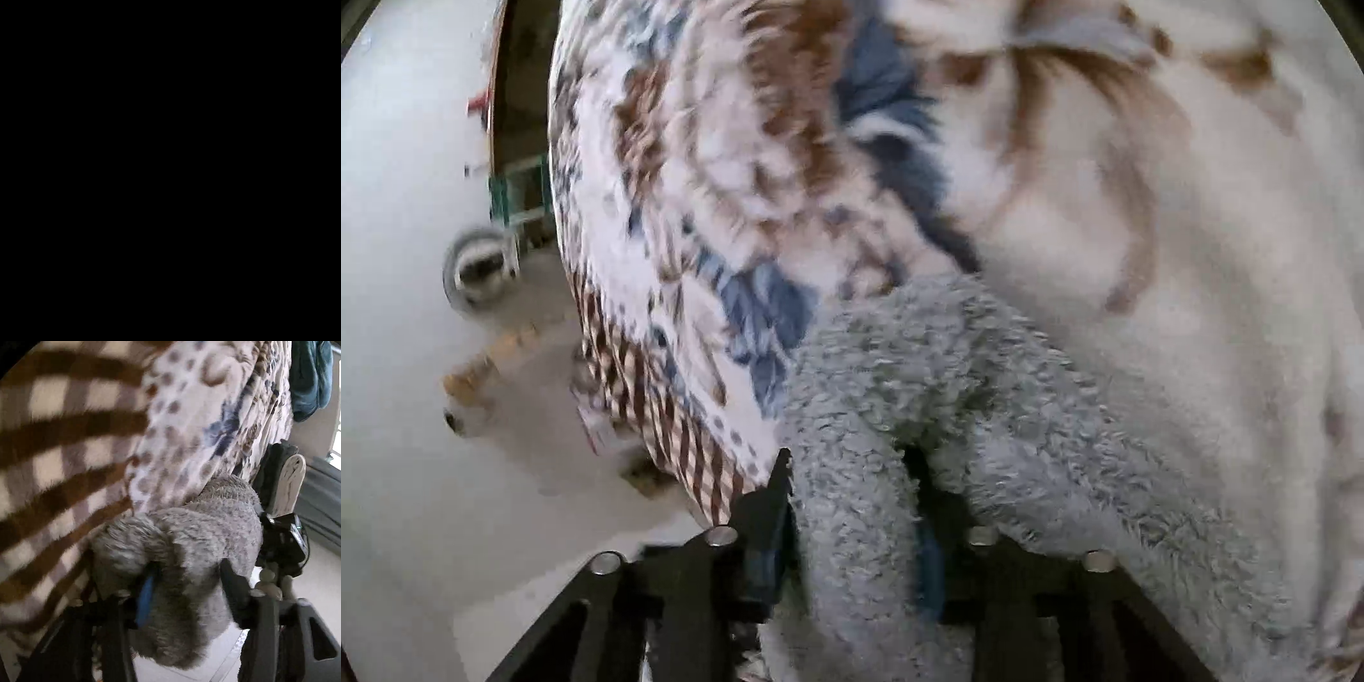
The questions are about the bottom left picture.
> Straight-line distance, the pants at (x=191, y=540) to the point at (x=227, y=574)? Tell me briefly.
Looks like 3.2 centimeters.
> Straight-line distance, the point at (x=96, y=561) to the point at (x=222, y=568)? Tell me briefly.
Looks like 8.8 centimeters.
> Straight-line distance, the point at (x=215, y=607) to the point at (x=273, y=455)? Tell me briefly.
Looks like 57.7 centimeters.
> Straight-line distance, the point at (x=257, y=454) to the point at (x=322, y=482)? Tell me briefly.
Looks like 132.9 centimeters.
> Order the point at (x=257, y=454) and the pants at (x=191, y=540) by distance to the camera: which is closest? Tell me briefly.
The pants at (x=191, y=540), I think.
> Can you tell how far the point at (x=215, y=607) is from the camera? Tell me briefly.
That's 10.2 centimeters.
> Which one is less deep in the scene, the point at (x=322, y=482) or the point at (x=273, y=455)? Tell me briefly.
The point at (x=273, y=455).
